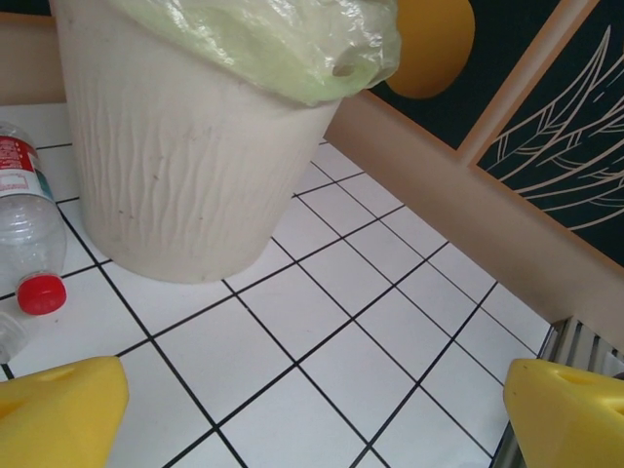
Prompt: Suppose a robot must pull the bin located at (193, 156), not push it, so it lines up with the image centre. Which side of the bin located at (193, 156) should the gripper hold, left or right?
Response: right

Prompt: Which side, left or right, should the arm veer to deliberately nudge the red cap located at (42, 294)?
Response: left

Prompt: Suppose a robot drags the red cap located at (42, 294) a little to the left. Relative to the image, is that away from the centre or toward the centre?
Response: away from the centre

